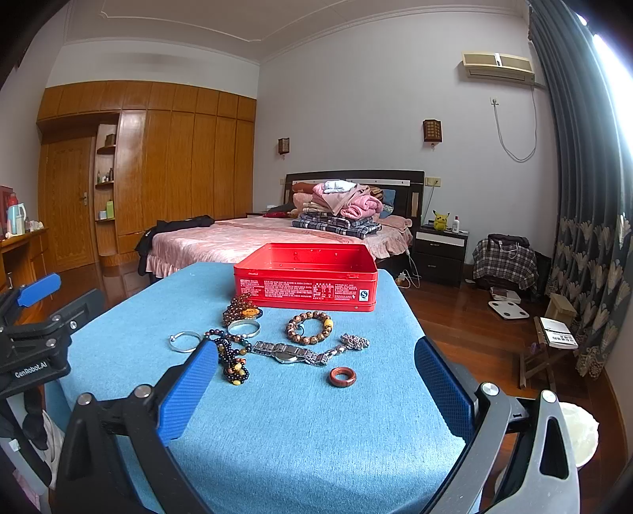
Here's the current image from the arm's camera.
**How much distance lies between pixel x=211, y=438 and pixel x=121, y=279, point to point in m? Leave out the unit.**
2.94

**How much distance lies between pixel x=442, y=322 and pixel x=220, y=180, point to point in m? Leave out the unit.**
3.51

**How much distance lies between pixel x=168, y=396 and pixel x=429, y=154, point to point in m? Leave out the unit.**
2.70

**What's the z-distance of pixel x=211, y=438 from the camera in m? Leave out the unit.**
0.15

